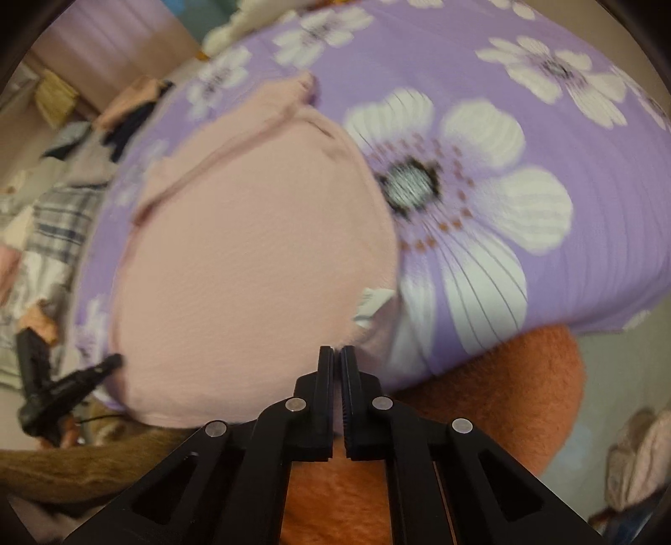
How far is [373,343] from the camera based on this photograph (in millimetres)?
140

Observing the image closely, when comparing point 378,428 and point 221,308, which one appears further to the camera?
point 221,308

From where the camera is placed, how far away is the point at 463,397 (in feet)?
0.460

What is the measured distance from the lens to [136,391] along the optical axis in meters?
0.209

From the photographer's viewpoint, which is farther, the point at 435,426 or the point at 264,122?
the point at 264,122

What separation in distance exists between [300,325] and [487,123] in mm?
220

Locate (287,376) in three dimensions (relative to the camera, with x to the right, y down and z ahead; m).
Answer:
(-0.030, 0.056, 0.155)

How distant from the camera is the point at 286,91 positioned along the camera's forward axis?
0.880ft

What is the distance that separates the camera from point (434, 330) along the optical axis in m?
0.136

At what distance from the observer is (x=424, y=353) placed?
0.459 feet

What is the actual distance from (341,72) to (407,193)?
0.255 m

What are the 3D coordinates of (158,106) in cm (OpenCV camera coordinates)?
(-56.6, -58.5, 53.2)

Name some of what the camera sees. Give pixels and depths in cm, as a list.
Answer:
- white label [371,303]: 13.8 cm
- sheet [545,209]: 12.1 cm

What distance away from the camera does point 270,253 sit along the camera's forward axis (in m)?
0.186

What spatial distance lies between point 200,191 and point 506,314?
0.327 meters

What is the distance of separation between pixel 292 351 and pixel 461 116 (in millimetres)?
232

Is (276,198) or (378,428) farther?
(276,198)

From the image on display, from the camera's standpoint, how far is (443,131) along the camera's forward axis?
17.0 cm
